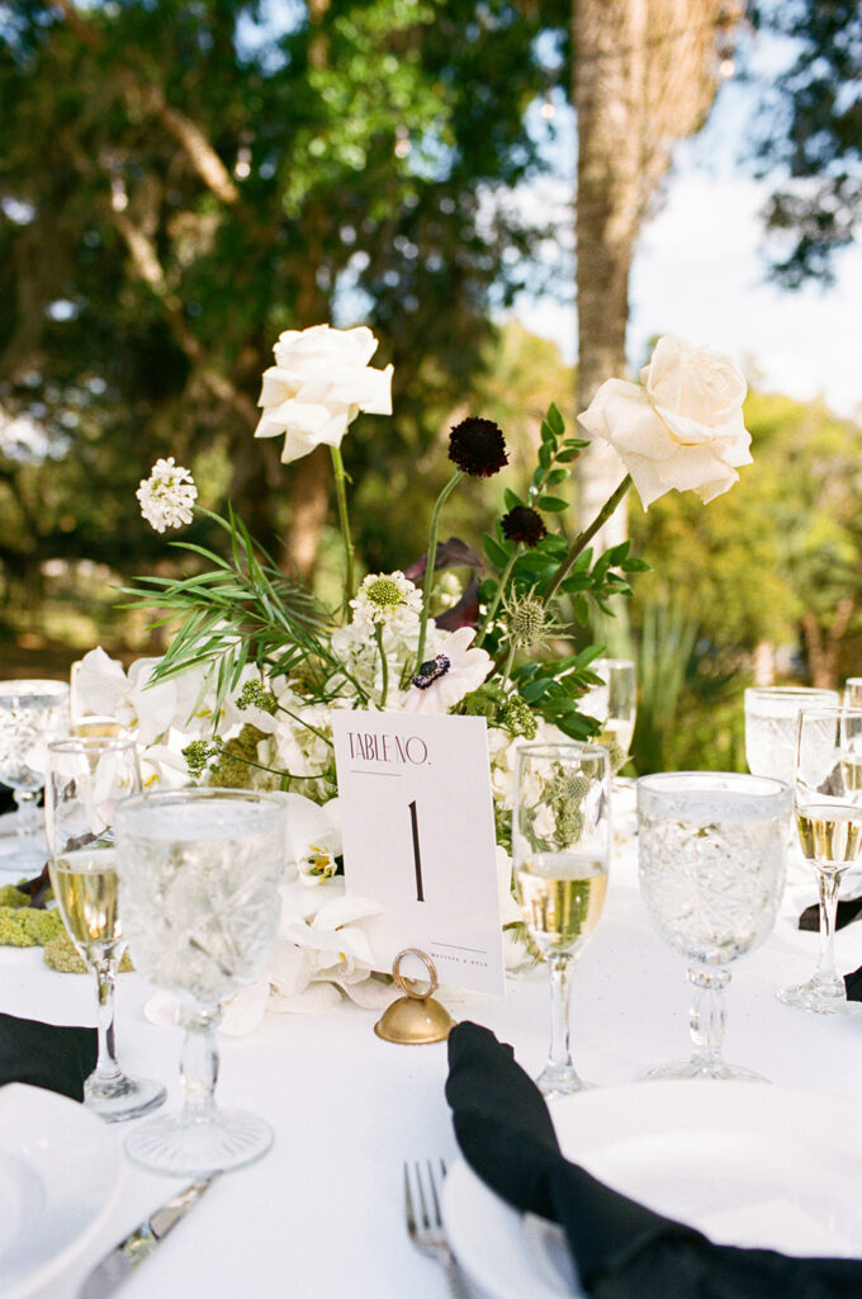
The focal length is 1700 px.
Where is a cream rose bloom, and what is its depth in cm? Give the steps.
Position in the image: (677, 421)
Endpoints: (598, 388), (751, 454)
Span in pixels = √((751 - 598)² + (454 - 388)²) = 167 px
True span ≈ 9.4 cm
Distance from the camera = focal length × true span / span in pixels = 1700 × 9.4 / 167 = 95.7 cm
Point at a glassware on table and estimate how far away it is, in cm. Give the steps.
Position in the image: (200, 948)
Endpoints: (198, 1174), (203, 789)
Span in pixels = √((203 - 198)² + (1174 - 789)²) = 385 px
True span ≈ 18.1 cm
Distance from the camera = focal length × true span / span in pixels = 1700 × 18.1 / 385 = 79.9 cm
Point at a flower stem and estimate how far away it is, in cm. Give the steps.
Position in the image: (434, 557)
Endpoints: (416, 669), (456, 469)
Span in pixels = √((456 - 416)² + (669 - 469)²) = 204 px
True span ≈ 11.5 cm
Distance from the camera = focal length × true span / span in pixels = 1700 × 11.5 / 204 = 95.8 cm
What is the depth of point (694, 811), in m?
0.849
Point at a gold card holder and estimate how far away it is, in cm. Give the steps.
Position in the image: (415, 1007)
Endpoints: (413, 1044), (416, 948)
Span in pixels = √((416 - 413)² + (1044 - 948)²) = 96 px
True span ≈ 5.4 cm
Distance from the camera = focal length × true span / span in pixels = 1700 × 5.4 / 96 = 95.6 cm
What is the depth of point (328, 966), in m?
0.977
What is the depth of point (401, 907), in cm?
97.6
